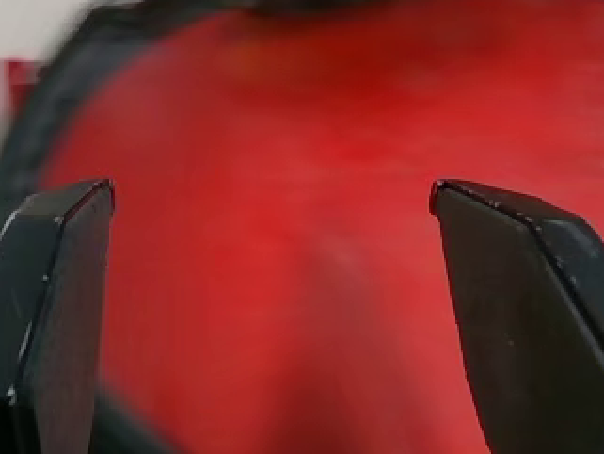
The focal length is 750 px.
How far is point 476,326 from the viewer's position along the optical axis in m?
0.094

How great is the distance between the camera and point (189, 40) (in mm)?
191

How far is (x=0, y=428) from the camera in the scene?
0.198 ft

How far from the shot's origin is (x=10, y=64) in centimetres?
20.1

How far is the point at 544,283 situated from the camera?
0.077 m

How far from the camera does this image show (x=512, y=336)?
0.084 metres

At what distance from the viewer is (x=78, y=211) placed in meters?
0.081
